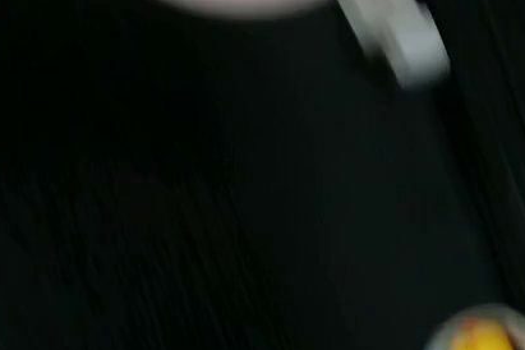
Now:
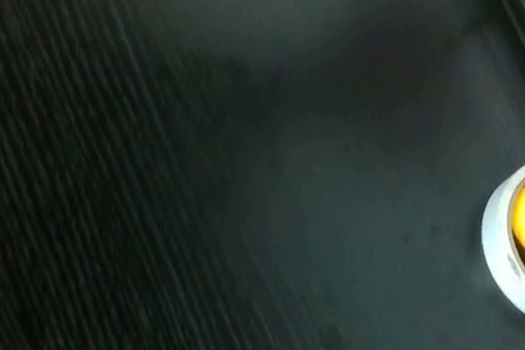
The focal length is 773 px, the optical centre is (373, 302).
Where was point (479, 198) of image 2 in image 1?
[425, 340]
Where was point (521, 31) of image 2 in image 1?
[480, 200]
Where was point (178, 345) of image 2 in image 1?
out of view
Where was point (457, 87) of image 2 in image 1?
[418, 248]
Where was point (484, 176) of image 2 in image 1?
[432, 322]
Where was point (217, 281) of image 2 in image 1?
out of view
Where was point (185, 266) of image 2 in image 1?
out of view
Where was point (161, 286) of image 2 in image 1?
out of view
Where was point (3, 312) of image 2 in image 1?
out of view
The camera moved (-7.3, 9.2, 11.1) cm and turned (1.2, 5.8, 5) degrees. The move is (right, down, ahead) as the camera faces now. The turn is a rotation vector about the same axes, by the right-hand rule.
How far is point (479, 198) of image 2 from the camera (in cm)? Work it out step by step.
In image 1: (425, 340)
Lens distortion: small
Without the rotation = (425, 340) rotated by (-1.2, -5.8, -5) degrees = (351, 355)
Disparity in y = 355 - 198 = 157 px
Pixels from centre = 355 - 302 = 53 px
Depth = (focal length * move down - pixels from centre * move ahead) / disparity = (773 * 9.2 - 53 * 11.1) / 157 = (7111.6 - 588.3) / 157 = 6523.3 / 157 = 41.5 cm
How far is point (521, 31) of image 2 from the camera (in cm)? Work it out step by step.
In image 1: (480, 200)
Lens distortion: small
Without the rotation = (480, 200) rotated by (-1.2, -5.8, -5) degrees = (393, 212)
Disparity in y = 212 - 31 = 181 px
Pixels from centre = 212 - 302 = -90 px
Depth = (focal length * move down - pixels from centre * move ahead) / disparity = (773 * 9.2 - (-90) * 11.1) / 181 = (7111.6 - (-999)) / 181 = 8110.6 / 181 = 44.8 cm
